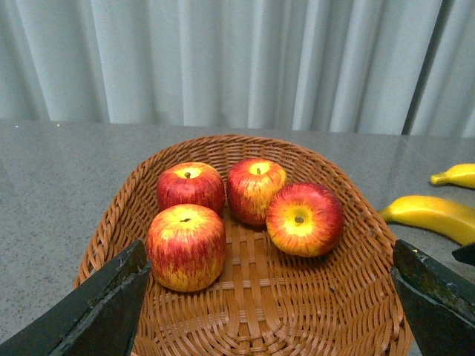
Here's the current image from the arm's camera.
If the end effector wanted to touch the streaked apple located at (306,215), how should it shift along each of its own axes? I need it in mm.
right by 51 millimetres, down by 85 millimetres and forward by 132 millimetres
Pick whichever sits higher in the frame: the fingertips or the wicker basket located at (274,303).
the fingertips
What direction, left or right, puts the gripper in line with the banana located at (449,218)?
right
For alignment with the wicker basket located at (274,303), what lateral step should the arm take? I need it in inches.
right by 0.9 inches
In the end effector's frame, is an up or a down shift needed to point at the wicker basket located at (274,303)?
down
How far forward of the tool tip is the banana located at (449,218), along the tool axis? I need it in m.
about 0.196 metres
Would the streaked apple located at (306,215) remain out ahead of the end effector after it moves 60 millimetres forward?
yes
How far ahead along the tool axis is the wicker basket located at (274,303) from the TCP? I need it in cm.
about 8.8 centimetres
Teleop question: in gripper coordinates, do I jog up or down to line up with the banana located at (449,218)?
down
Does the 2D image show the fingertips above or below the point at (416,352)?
above
